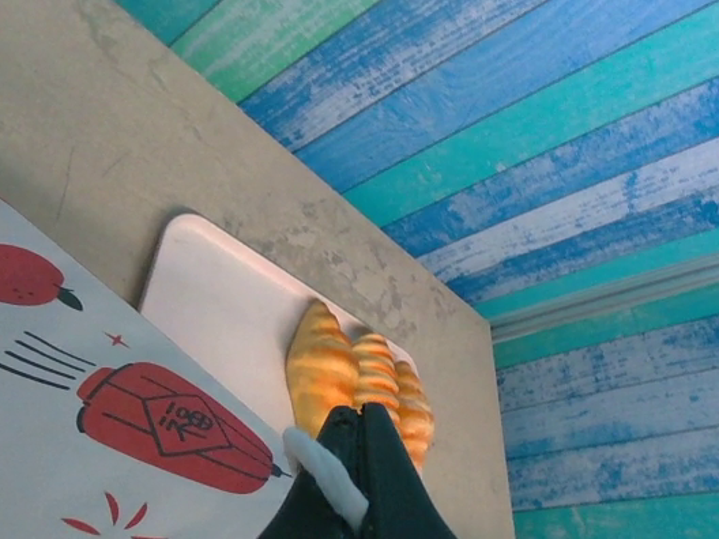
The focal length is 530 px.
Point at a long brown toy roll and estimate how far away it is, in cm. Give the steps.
Location: (322, 362)
Opposite edges: (286, 369), (357, 369)
Size in pixels = 357 − 286 = 71 px
Physical size ≈ 6.6 cm
Depth = focal length × physical size ÷ size in pixels = 530 × 6.6 ÷ 71 = 49.3 cm
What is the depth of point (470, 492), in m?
0.71
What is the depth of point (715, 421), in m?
0.73
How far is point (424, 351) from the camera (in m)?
0.73
